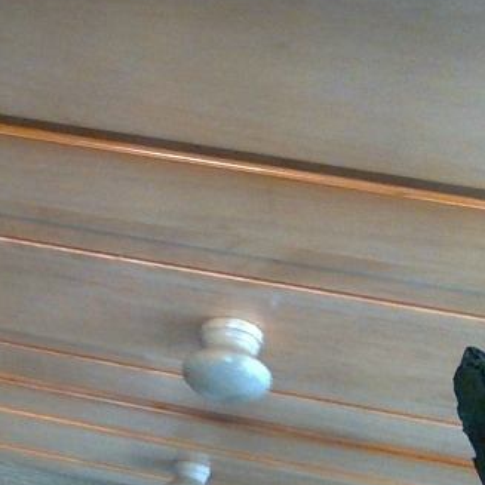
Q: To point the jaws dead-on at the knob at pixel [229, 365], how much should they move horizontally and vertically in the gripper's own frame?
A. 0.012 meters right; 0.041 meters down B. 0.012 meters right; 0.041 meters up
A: A. 0.012 meters right; 0.041 meters down
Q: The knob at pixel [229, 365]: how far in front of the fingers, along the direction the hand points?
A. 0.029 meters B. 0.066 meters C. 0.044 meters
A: C. 0.044 meters
